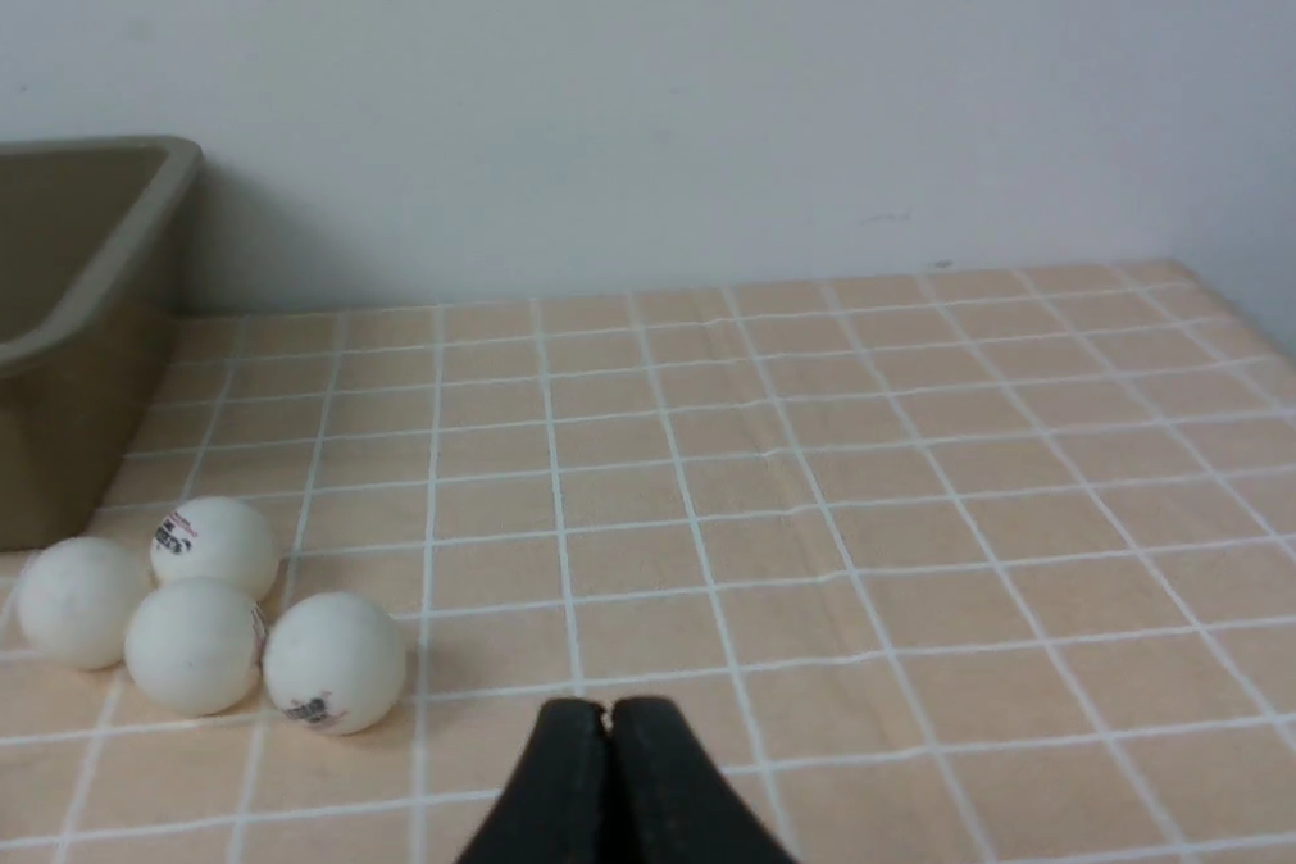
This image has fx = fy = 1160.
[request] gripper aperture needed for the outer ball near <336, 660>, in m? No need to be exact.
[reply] Approximately 0.04 metres
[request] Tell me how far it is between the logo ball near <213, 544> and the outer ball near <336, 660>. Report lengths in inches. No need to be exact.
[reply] Approximately 3 inches
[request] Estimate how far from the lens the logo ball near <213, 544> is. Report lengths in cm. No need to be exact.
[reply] Approximately 37 centimetres
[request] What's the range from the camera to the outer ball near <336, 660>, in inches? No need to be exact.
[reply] Approximately 13 inches
